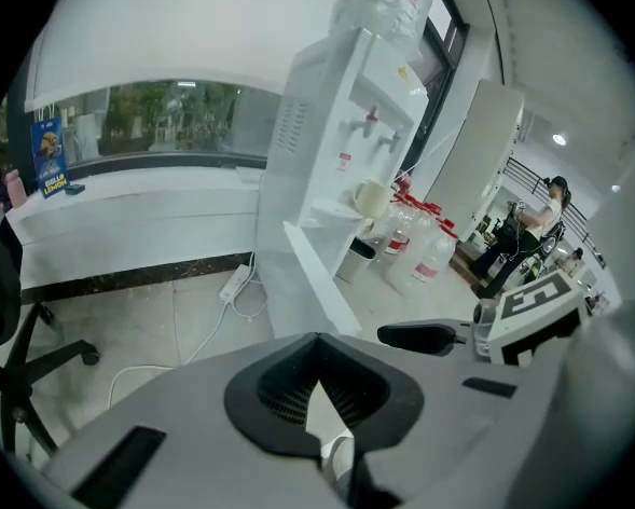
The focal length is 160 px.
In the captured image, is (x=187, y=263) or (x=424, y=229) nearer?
(x=187, y=263)

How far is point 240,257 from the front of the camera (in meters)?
0.695

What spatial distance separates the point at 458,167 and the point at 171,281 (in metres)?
2.035

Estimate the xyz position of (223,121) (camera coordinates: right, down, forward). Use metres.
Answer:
(-0.442, -0.629, 0.576)

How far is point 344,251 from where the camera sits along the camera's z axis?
0.665 metres

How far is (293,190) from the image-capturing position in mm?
368

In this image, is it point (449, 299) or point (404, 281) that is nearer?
point (404, 281)

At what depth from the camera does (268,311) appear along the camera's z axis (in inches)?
23.42

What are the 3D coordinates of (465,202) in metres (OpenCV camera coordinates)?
(1.218, -0.432, 1.037)

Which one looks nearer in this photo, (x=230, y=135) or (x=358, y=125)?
(x=358, y=125)

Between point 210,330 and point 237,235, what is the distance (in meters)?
0.375

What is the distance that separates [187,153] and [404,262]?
127.6 cm

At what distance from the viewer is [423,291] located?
3.449 ft

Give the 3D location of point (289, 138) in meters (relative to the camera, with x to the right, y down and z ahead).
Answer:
(-0.072, -0.297, 0.362)

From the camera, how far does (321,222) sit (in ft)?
1.352

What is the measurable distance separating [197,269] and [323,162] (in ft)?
2.136

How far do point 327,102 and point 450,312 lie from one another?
140.6 cm

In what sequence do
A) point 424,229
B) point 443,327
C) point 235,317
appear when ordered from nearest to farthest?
point 443,327
point 235,317
point 424,229

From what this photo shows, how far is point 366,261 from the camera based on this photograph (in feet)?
2.620

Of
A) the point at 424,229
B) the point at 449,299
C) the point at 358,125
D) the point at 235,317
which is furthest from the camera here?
the point at 449,299

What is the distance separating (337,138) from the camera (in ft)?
1.031

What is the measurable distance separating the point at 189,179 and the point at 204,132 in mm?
326

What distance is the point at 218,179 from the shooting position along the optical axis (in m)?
0.526
